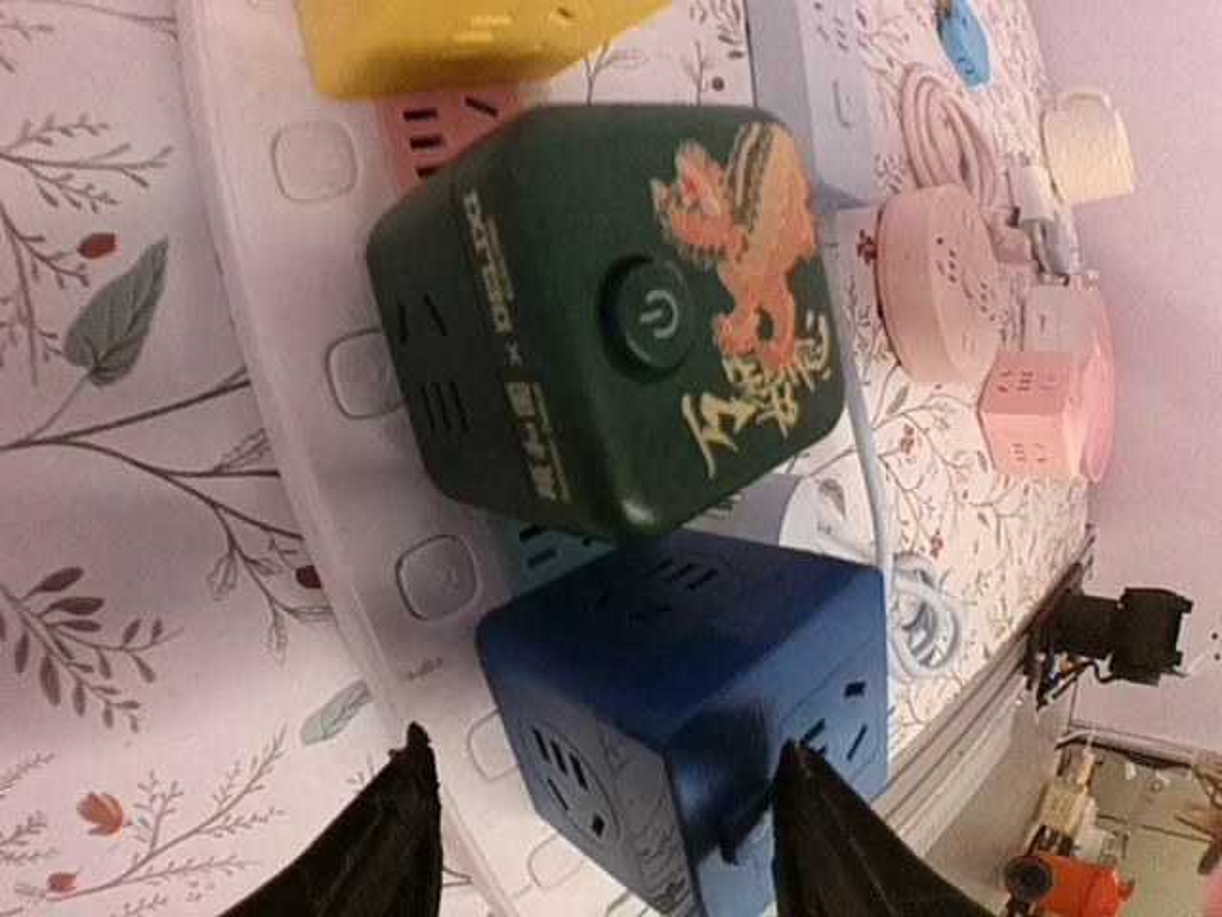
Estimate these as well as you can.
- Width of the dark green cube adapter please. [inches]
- Something like 2.8 inches.
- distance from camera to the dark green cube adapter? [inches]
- The camera is 2.8 inches from the dark green cube adapter.
